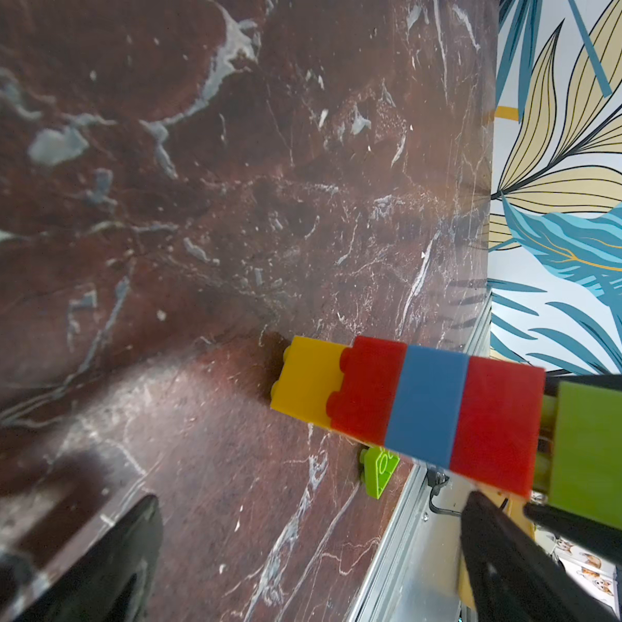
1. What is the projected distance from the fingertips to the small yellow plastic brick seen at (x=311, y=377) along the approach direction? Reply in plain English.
The remaining forward travel before the fingers are even with the small yellow plastic brick seen at (x=311, y=377) is 49 mm.
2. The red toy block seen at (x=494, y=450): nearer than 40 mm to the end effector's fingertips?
no
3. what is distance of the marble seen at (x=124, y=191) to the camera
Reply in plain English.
The scene depth at the marble seen at (x=124, y=191) is 96 mm.
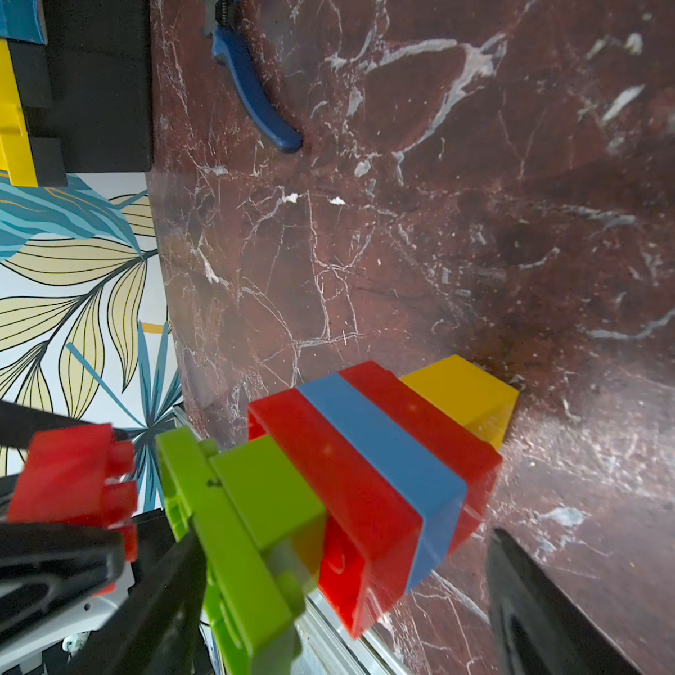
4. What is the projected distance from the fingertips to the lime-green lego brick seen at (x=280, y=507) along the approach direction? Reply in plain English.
The remaining forward travel before the fingers are even with the lime-green lego brick seen at (x=280, y=507) is 5 mm.
